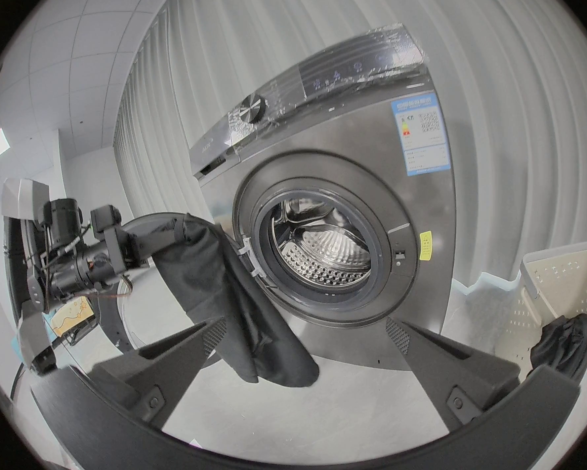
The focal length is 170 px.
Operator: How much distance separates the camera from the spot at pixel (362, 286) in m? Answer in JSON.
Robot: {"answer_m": 0.415}
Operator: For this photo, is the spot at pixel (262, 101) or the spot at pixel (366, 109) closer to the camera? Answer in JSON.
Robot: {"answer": "spot at pixel (366, 109)"}
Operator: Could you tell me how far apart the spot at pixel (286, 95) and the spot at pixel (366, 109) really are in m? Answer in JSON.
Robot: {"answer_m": 0.140}
